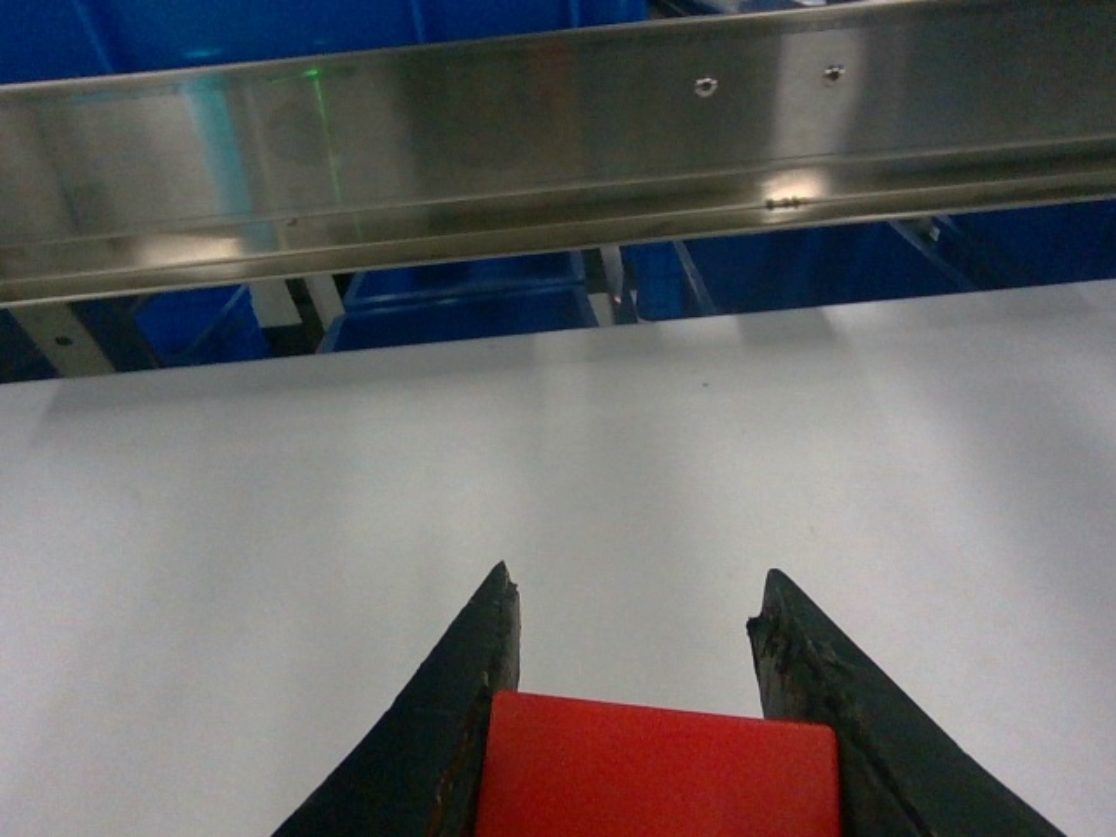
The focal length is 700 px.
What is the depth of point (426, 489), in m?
0.375
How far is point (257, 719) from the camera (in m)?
0.295
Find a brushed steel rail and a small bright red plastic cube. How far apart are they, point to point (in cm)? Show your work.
Brushed steel rail: at (525, 149), depth ~ 31.6 cm
Small bright red plastic cube: at (660, 769), depth ~ 6.5 cm
Offset in the image plane ~ 16.4 cm
Depth offset = 31.6 - 6.5 = 25.1 cm
Straight-line distance = sqrt(offset in the image plane**2 + depth offset**2) = sqrt(16.4**2 + 25.1**2) = 30.0 cm
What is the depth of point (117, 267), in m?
0.374
